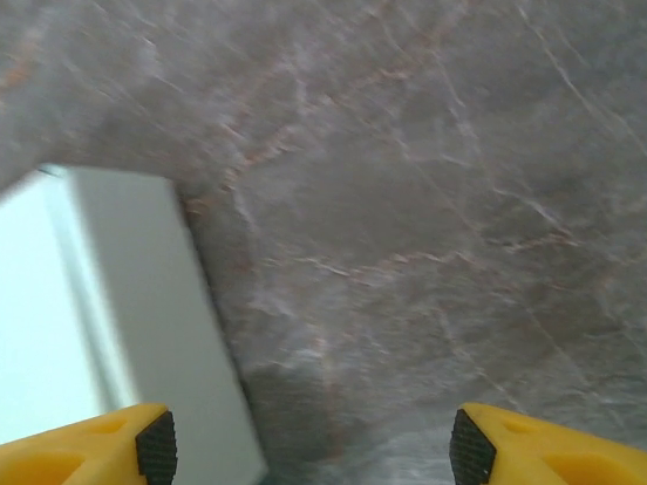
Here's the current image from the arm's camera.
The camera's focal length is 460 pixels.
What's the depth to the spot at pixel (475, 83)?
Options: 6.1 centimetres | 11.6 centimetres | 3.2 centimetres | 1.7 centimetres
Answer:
11.6 centimetres
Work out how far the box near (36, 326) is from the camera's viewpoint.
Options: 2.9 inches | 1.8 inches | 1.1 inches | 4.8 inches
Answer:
4.8 inches
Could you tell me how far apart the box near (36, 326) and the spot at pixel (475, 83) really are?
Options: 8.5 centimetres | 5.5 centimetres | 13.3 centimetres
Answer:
13.3 centimetres
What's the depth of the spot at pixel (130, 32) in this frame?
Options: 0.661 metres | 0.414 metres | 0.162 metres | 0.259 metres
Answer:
0.162 metres
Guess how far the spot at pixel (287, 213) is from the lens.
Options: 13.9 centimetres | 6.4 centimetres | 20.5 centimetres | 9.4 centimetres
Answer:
13.9 centimetres
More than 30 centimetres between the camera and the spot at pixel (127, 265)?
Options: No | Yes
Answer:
No
